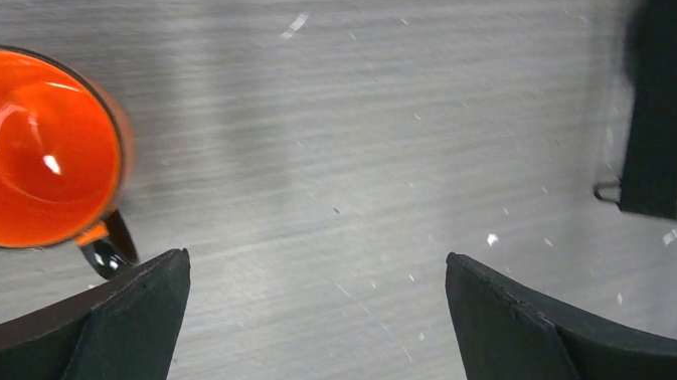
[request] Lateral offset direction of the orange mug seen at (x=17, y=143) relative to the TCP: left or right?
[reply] left
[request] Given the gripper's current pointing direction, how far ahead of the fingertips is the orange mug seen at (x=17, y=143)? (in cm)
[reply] 11
